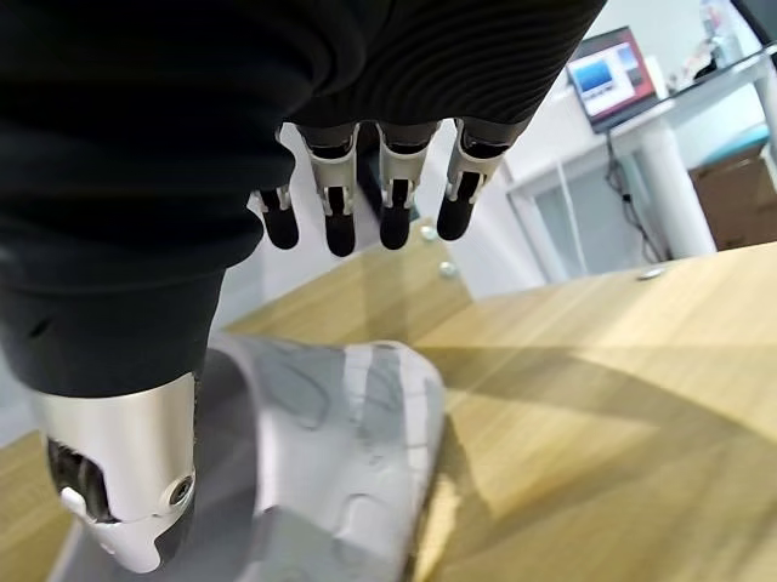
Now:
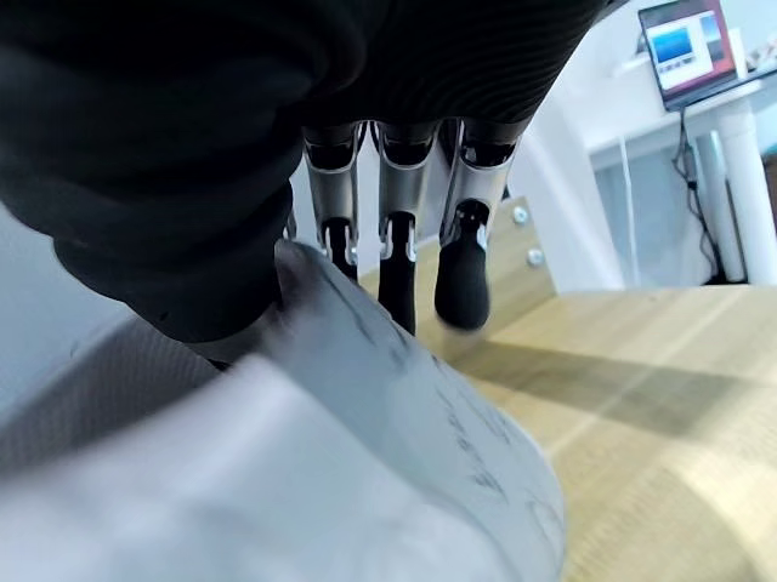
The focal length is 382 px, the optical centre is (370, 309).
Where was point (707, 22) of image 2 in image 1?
[623, 53]
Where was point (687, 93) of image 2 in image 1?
[613, 117]
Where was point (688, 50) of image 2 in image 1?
[609, 78]
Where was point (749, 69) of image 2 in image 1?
[669, 90]
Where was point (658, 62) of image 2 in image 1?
[582, 91]
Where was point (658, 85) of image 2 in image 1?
[585, 112]
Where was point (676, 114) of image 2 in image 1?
[603, 136]
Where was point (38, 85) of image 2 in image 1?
on the gripper
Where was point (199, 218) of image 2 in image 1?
on the gripper
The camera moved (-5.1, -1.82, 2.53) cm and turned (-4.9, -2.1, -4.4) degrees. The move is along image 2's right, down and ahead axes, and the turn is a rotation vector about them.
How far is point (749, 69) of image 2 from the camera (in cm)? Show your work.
Match in image 1: (669, 90)
Lens distortion: too large to triangulate
Depth: about 95.2 cm
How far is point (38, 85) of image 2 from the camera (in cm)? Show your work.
Match in image 1: it moves with the camera, so can't triangulate
Depth: about 3.8 cm
